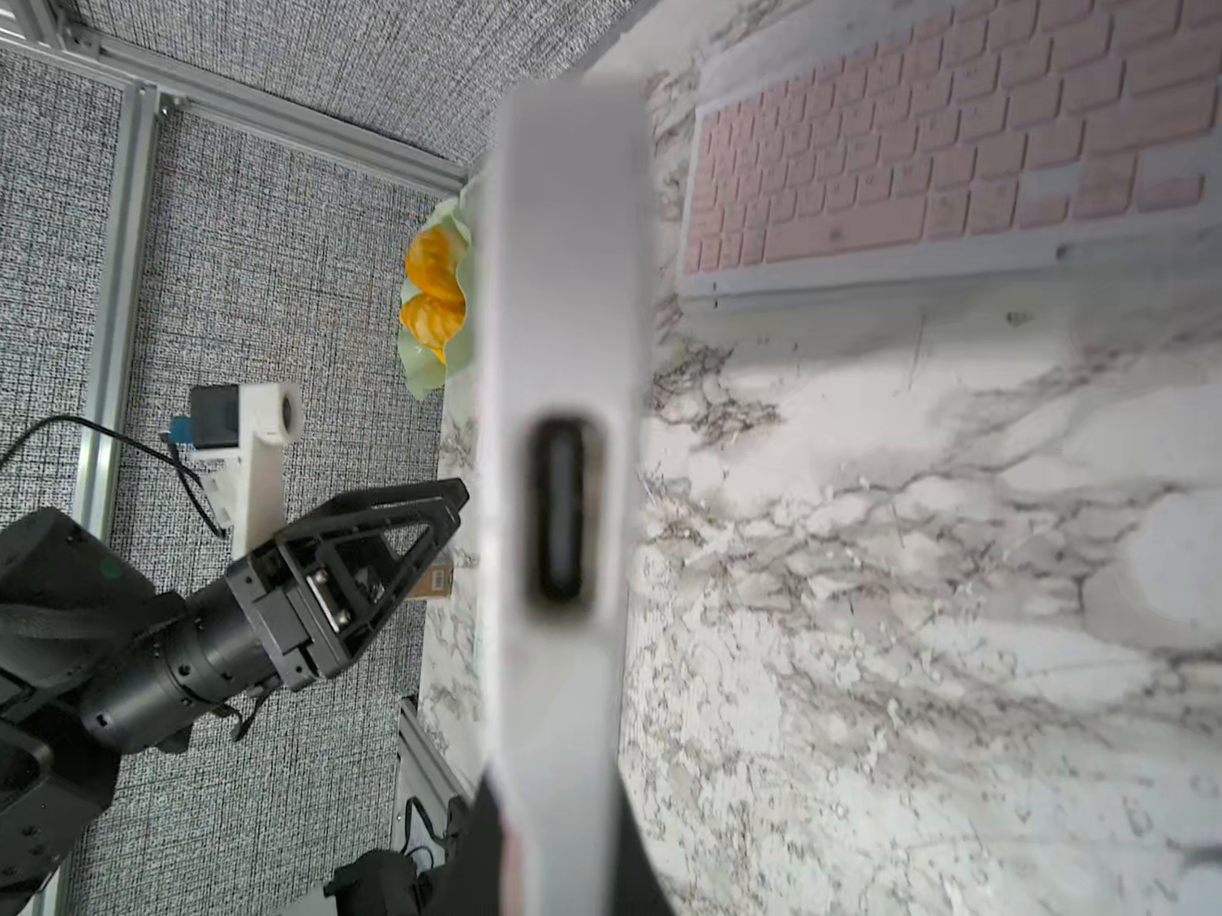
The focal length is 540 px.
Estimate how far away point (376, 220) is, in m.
0.82
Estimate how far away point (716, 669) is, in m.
0.34
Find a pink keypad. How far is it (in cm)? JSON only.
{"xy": [879, 150], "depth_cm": 27.6}
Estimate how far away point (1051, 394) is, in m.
0.21
